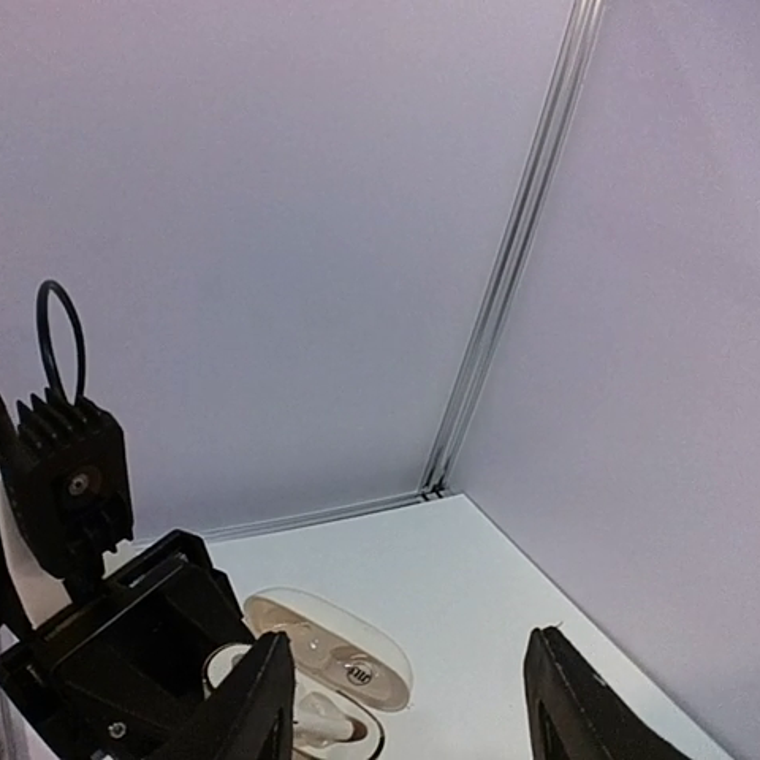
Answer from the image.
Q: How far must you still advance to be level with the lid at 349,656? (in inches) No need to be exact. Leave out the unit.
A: 1
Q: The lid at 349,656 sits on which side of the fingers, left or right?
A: left
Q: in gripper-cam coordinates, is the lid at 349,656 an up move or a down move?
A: down
